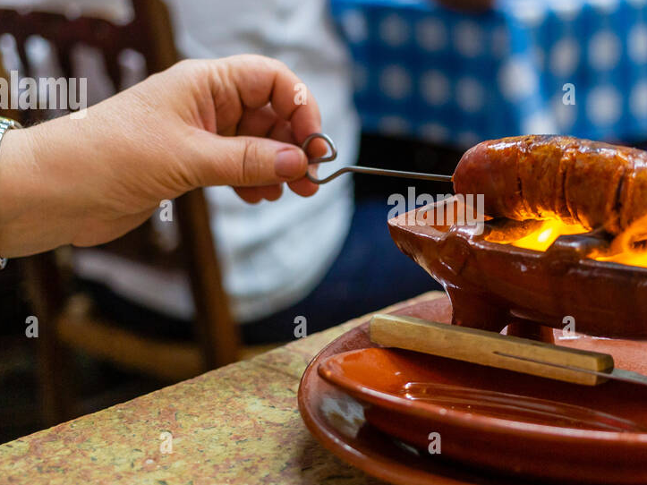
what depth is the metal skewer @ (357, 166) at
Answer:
75.1 centimetres
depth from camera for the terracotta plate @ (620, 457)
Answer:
58.2 centimetres
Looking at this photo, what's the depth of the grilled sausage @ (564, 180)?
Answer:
66.0 centimetres
